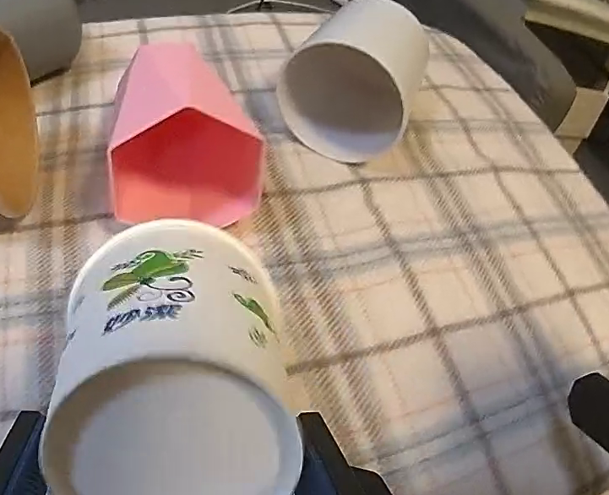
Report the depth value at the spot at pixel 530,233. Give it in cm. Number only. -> 28.6
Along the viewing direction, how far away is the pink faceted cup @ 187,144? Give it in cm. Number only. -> 23.5
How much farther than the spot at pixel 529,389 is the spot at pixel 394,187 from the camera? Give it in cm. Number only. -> 6.5
